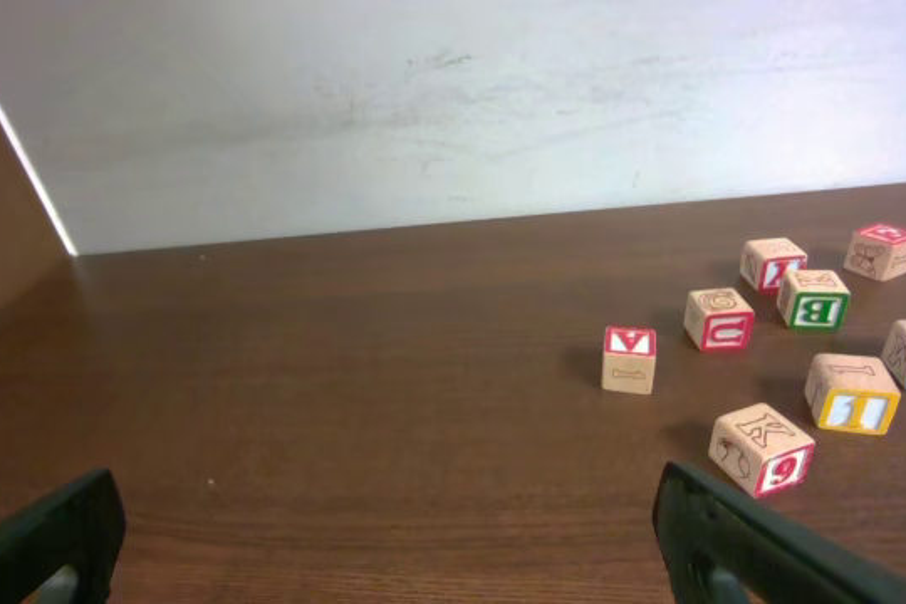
Operator: How far forward is the red-faced cube near x=720, y=317, measured from the fingertips along where the gripper points? (in inches) Digits only.
Robot: 9.7
Operator: How far forward is the Q-topped wooden cube near x=851, y=391, measured from the fingertips along where the gripper points? (in inches) Digits only.
Robot: 6.5
Operator: is the red-faced cube near x=720, y=317 on the gripper's right side
(yes/no)
Robot: yes
Operator: Would you say the Q-topped wooden cube near x=851, y=391 is left or right of the gripper?
Robot: right
